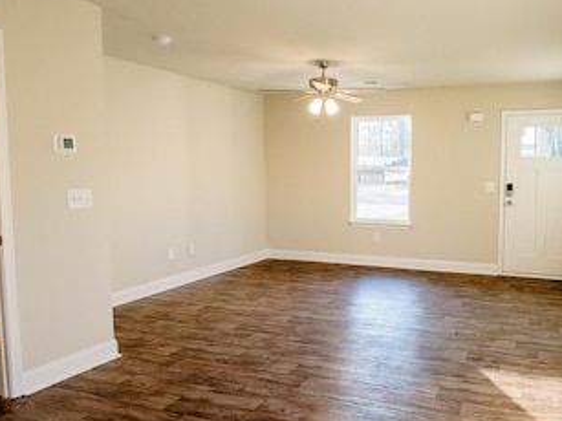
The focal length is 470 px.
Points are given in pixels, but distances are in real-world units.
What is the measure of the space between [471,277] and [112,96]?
432 centimetres

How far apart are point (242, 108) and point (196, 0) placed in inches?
134

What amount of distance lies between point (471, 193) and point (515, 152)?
2.37ft

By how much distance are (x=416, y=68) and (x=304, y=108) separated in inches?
86.2

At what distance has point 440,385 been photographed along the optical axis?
9.06 feet

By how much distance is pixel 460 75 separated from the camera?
16.0 feet

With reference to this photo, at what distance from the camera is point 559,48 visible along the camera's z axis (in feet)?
11.6

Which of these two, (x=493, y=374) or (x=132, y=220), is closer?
(x=493, y=374)

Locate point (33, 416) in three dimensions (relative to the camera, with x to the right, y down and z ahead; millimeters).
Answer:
(-1269, 1110, 2894)

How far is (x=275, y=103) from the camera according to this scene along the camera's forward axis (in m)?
6.79

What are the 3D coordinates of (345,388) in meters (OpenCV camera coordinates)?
(0.41, 1.09, 2.85)

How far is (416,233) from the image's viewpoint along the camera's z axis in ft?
19.5

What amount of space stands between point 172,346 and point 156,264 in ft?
5.81

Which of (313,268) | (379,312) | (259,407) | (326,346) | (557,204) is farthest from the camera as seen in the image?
(313,268)

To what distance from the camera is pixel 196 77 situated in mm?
5716

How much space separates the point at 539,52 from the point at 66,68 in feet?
11.6

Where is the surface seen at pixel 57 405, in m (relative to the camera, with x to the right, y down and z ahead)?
(-1.20, 1.10, 3.00)

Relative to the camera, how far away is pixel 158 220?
5.44 m

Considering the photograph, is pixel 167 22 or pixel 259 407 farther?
pixel 167 22

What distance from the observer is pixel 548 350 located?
3118 millimetres

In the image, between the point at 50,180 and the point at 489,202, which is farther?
the point at 489,202

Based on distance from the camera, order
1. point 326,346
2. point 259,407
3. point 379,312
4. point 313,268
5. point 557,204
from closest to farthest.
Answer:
point 259,407, point 326,346, point 379,312, point 557,204, point 313,268

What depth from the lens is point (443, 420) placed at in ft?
7.80
